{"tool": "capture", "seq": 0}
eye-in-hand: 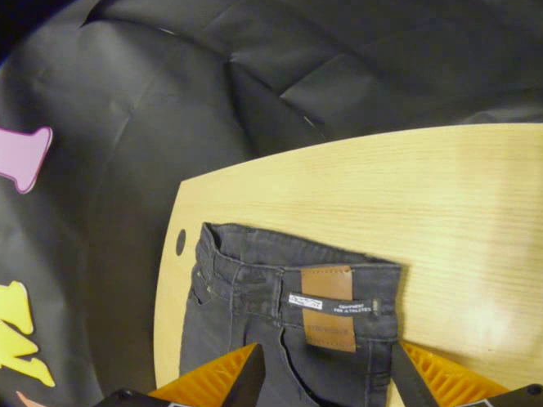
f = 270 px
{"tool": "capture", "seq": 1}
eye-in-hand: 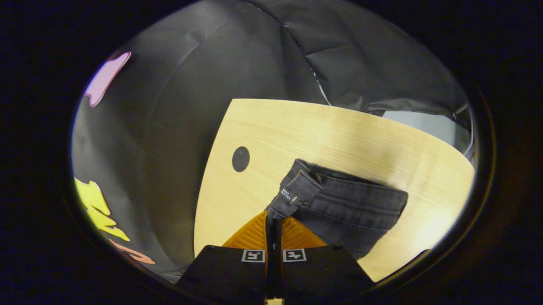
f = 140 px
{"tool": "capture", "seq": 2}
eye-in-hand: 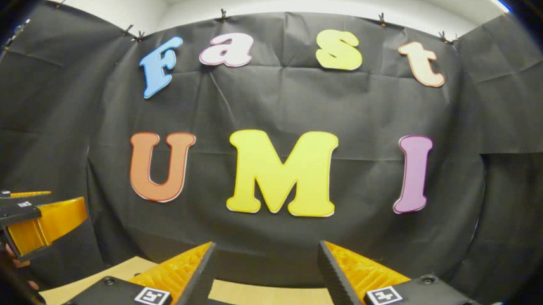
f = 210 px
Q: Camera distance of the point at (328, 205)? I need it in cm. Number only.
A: 61.0
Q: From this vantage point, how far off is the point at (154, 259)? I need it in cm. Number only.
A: 62.6
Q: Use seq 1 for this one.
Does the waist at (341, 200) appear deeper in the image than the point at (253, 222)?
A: yep
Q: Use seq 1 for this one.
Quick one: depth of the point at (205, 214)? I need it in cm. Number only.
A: 36.3
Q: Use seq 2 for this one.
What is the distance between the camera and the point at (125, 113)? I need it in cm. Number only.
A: 73.5
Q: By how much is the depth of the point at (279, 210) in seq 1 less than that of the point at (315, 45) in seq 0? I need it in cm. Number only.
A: 46.4
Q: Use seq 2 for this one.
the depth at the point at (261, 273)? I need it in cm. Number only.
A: 59.9
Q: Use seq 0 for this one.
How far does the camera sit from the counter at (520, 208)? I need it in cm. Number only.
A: 9.6
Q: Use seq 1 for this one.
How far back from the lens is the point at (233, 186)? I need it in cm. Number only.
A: 28.8
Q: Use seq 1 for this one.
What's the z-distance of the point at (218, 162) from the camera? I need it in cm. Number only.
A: 34.8
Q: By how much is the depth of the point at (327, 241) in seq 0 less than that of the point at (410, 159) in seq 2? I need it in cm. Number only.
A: 40.0
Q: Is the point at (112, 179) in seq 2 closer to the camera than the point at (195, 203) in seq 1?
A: nope
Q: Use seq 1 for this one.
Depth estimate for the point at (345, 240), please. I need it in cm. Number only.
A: 11.5
